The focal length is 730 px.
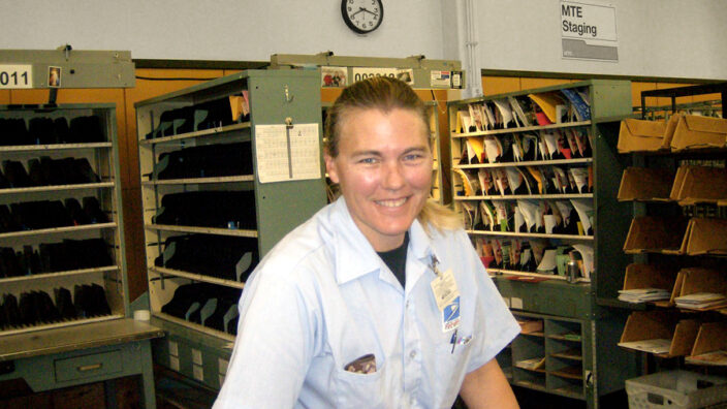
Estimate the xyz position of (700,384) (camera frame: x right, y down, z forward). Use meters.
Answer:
(2.12, 1.13, 4.57)

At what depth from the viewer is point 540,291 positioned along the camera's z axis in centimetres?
560

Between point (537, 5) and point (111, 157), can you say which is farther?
point (537, 5)

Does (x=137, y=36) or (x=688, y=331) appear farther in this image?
(x=137, y=36)

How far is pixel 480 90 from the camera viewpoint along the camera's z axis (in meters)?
7.41

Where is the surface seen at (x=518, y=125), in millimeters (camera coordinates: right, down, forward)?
(1262, -641, 5906)

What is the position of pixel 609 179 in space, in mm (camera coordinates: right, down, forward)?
(1757, -181, 5191)

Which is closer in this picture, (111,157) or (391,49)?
(111,157)

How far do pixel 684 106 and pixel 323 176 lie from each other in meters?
4.46

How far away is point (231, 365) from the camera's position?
4.34 feet

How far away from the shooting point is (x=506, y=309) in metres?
1.80

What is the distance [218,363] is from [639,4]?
7.87 metres

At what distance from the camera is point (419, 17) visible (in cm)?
761

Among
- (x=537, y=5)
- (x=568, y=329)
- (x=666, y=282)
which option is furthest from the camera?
(x=537, y=5)

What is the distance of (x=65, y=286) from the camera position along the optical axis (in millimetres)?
5348

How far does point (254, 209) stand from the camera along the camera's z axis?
4184 mm

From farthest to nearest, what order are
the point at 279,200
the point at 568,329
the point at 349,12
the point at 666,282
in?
the point at 349,12, the point at 568,329, the point at 666,282, the point at 279,200

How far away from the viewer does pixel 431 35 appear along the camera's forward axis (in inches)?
303

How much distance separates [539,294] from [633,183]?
4.44 ft

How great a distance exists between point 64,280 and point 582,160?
387 cm

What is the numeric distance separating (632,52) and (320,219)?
9084 millimetres

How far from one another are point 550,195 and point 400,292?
4.29 m

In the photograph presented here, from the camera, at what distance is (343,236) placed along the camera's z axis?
1.52 metres
